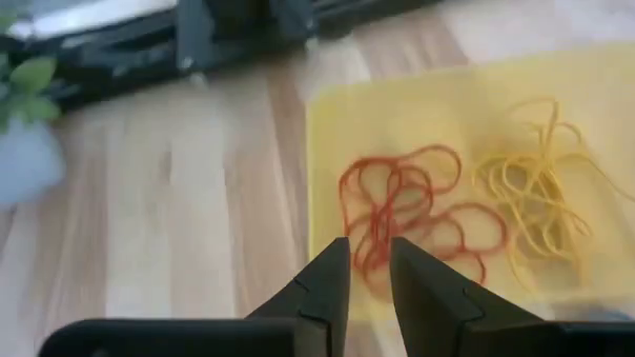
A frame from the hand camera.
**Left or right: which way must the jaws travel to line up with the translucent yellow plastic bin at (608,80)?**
right

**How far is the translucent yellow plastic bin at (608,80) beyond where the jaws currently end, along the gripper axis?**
16.3 cm

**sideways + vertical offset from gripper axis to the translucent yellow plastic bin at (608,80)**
right: 18.5 cm, then up: 4.5 cm

